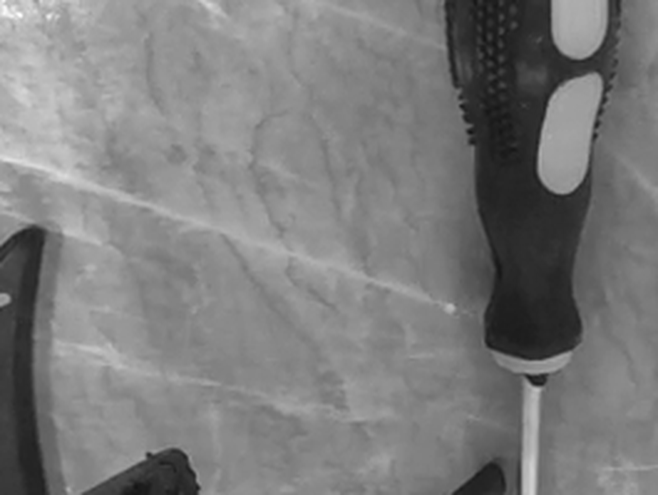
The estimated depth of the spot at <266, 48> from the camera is 21.5 cm.
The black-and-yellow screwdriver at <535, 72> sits 18.1 cm from the camera.
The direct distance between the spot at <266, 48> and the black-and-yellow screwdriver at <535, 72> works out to 5.7 cm.
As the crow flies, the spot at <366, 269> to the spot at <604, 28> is 7.5 cm.
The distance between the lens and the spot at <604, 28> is 18.2 cm.
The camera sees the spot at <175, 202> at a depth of 22.9 cm.
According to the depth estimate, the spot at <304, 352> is 23.8 cm from the camera.
